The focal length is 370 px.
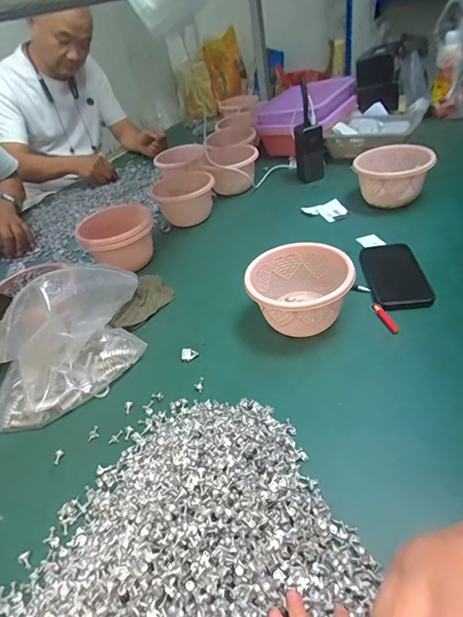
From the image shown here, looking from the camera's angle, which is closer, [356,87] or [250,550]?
[250,550]

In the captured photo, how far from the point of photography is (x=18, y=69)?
1.170 meters

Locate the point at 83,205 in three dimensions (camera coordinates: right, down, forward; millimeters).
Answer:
(-413, -287, 1045)

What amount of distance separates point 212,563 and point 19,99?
1.406 metres

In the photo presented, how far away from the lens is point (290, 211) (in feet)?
2.746

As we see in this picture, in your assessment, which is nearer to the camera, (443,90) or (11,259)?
(11,259)

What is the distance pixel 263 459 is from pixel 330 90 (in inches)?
33.95

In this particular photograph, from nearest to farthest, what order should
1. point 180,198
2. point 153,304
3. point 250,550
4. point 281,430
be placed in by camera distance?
1. point 250,550
2. point 281,430
3. point 153,304
4. point 180,198

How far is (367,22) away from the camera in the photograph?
3.195 feet

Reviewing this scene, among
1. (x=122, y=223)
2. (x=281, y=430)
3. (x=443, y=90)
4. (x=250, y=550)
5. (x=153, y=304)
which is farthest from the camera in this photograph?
(x=443, y=90)

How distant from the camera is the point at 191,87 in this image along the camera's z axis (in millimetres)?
2497

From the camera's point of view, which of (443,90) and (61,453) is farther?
(443,90)

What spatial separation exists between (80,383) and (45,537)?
0.619 feet

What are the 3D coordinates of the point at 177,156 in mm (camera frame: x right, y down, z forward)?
(-139, -390, 955)

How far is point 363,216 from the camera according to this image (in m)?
0.781

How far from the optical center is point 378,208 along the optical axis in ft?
2.595

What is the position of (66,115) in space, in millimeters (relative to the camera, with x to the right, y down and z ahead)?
(-570, -665, 1288)

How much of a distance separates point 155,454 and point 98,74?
135.0cm

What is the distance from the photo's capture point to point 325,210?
805 millimetres

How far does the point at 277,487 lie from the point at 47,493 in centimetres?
26.8

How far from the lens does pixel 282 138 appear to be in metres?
1.056

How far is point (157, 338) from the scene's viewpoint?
0.590 metres

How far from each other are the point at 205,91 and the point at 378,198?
7.063 ft
